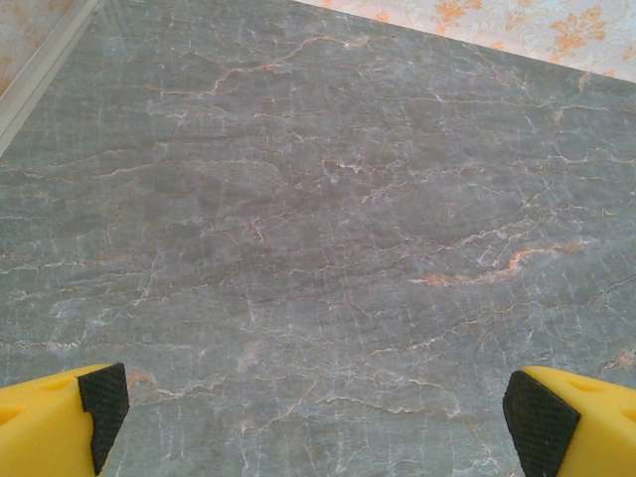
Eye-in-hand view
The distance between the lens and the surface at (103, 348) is 27.4 centimetres.
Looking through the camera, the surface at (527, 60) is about 46.1 centimetres away.
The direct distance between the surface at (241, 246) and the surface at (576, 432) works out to 27.1 centimetres.
